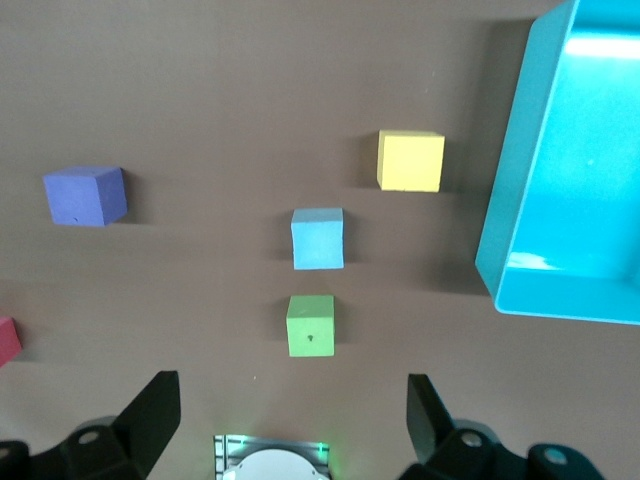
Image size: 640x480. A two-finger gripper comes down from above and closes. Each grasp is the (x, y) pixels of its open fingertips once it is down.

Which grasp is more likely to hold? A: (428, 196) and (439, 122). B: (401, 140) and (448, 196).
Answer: A

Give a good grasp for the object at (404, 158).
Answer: [[370, 160], [444, 160]]

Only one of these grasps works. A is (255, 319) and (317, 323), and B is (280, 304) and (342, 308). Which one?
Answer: B

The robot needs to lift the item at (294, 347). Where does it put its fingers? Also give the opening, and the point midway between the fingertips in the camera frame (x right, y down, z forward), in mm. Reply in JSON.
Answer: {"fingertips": [[283, 324], [341, 324]], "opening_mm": 80, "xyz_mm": [-14, 114, 532]}

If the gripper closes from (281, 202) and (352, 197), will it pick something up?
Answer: No

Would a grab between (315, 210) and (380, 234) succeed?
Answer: No

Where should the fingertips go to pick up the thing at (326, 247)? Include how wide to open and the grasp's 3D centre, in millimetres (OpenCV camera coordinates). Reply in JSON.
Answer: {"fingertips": [[287, 238], [351, 236]], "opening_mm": 80, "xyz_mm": [-4, -5, 482]}

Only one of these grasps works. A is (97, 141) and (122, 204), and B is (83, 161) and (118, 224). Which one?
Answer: B

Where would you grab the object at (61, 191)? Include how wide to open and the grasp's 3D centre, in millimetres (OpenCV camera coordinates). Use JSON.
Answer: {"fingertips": [[64, 163], [115, 224]], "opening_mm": 90, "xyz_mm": [-286, -57, 474]}

